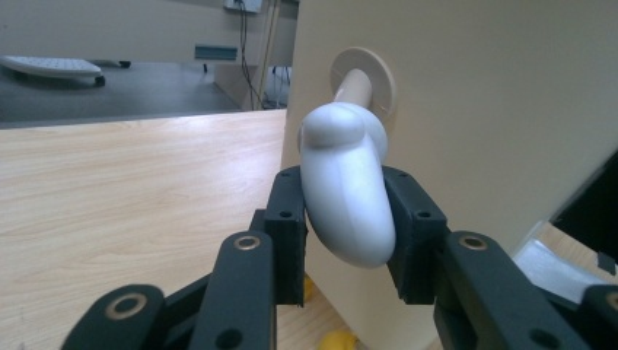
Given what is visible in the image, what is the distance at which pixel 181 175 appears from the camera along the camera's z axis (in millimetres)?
386

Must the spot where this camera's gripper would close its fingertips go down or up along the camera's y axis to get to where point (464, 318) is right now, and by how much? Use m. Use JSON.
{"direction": "down", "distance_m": 0.023}

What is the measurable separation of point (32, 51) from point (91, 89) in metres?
0.55

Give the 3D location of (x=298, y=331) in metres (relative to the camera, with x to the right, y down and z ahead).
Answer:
(-0.010, 0.130, 0.261)

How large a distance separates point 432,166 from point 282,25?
1649mm

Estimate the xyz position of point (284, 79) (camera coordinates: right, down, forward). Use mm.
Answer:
(-184, -701, 2332)

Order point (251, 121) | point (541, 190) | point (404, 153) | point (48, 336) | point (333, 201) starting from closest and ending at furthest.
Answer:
point (333, 201), point (541, 190), point (404, 153), point (48, 336), point (251, 121)

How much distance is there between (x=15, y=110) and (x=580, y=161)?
1853mm

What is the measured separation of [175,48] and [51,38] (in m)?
0.43

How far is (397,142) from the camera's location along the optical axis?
14.7 centimetres

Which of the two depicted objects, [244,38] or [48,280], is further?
[244,38]

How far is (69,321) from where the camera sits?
0.735ft

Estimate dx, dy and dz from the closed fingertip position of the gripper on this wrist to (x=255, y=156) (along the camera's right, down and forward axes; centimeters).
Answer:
(-8.8, -3.4, 34.8)

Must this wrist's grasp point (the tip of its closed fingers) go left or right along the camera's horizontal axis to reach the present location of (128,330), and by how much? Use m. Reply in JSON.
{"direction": "left", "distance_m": 0.038}

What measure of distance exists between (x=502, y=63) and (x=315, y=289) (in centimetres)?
24.5

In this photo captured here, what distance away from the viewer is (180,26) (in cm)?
133.6

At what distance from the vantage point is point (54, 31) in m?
1.12

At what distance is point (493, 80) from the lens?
11.4 cm

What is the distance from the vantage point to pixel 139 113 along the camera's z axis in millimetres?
1573

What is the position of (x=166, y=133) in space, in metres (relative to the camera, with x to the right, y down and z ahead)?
(-0.205, -0.059, 0.453)

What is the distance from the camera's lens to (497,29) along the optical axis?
0.11m

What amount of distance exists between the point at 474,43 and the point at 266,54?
64.63 inches

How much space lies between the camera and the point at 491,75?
114 mm

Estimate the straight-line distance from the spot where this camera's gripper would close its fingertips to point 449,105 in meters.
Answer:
0.06

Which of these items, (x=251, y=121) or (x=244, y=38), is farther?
(x=244, y=38)

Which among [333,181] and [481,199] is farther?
[481,199]

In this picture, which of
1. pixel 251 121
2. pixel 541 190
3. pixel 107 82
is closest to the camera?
pixel 541 190
